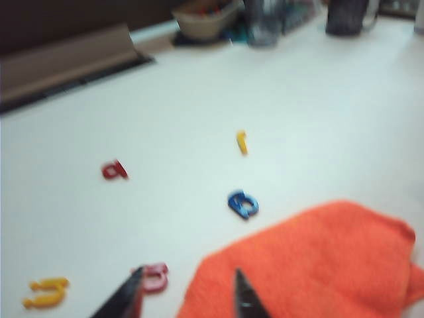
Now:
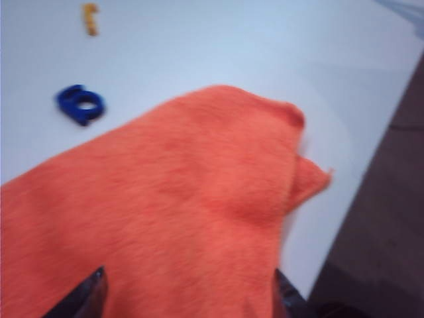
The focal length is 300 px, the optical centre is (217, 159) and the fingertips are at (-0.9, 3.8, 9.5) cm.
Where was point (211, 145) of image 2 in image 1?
[340, 247]
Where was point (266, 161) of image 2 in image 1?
[385, 264]
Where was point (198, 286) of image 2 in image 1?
out of view
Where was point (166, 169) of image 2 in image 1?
[311, 261]
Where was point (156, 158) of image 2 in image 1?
[303, 252]
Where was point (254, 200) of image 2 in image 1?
[376, 294]
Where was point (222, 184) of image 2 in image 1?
[350, 278]
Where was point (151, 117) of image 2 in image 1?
[297, 221]
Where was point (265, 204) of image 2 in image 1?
[386, 298]
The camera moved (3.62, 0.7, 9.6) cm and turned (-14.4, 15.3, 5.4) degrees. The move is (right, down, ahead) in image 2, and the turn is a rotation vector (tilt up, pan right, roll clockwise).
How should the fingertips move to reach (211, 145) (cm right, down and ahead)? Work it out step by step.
Match in image 1: (340, 247)
Lens distortion: small
With the camera's turn undone = (340, 247) rotated by (14.4, -15.3, -5.4) degrees = (254, 159)
Disparity in x = 254 - 211 = 43 px
Pixels from centre = 254 - 217 = 37 px
Depth = (focal length · move right - pixels from centre · move ahead) / disparity = (300 · 3.62 - 37 · 9.6) / 43 = (1086 - 355.2) / 43 = 730.8 / 43 = 17.0 cm
Right of the camera = (x - centre x) · depth / focal length = (211 - 217) · 17.0 / 300 = -0.3 cm
Down from the camera = (y - centre y) · depth / focal length = (145 - 159) · 17.0 / 300 = -0.8 cm
From the fingertips = (right, down, depth) - fingertips = (-0.3, -0.8, 17.0) - (-0.9, 3.8, 9.5) = (0.6, -4.6, 7.5) cm
Is that point where the fingertips would close? no
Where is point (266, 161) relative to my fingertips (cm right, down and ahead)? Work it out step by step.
Match in image 1: (385, 264)
Lens distortion: small, but the shift is too small to rely on once the turn is undone
Estimated depth ≈ 17.0 cm
Right of the camera = (x - centre x) · depth / focal length = (266 - 217) · 17.0 / 300 = 2.8 cm
Down from the camera = (y - centre y) · depth / focal length = (161 - 159) · 17.0 / 300 = 0.1 cm
From the fingertips = (right, down, depth) - fingertips = (2.8, 0.1, 17.0) - (-0.9, 3.8, 9.5) = (3.7, -3.7, 7.5) cm
Is that point where the fingertips would close? no
